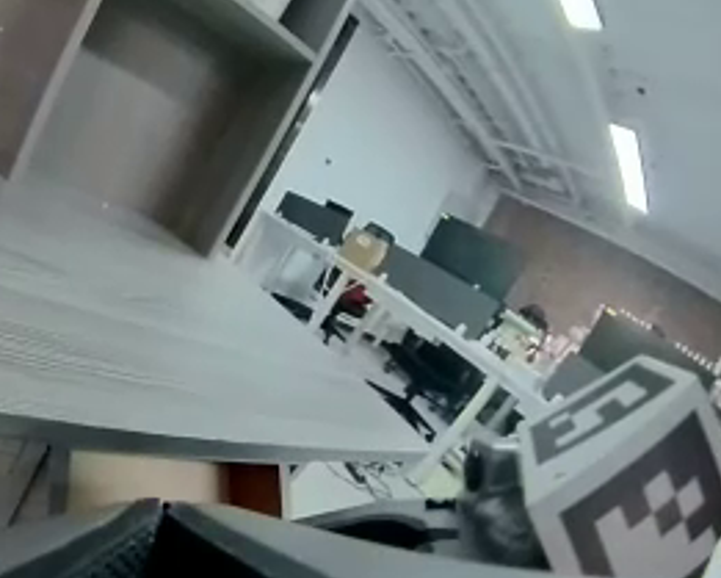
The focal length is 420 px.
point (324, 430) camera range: 25.0 centimeters.
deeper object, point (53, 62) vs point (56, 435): Point (53, 62).
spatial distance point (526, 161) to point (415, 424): 328.2 centimeters.
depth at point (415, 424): 314.7 centimeters.
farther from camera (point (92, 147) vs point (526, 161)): Point (526, 161).
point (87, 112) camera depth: 41.3 centimeters.
